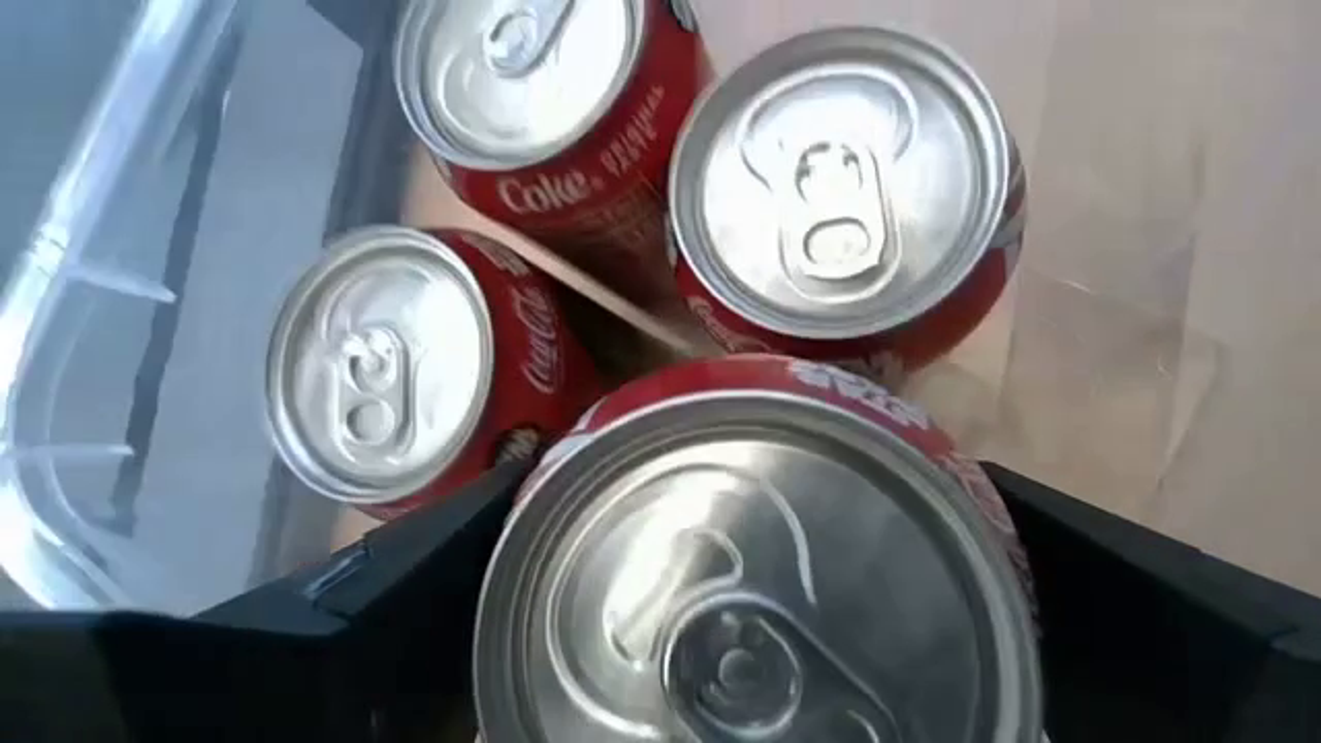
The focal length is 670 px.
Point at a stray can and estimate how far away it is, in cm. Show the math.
Pixel: (434, 378)
Edge pixels: (271, 420), (552, 295)
Size in pixels = √((552 − 271)² + (420 − 295)²) = 308 px
True size ≈ 6.5 cm
Depth = focal length × true size ÷ size in pixels = 670 × 6.5 ÷ 308 = 14.1 cm
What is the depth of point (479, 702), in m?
0.078
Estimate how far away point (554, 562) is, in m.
0.080
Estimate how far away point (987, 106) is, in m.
0.109
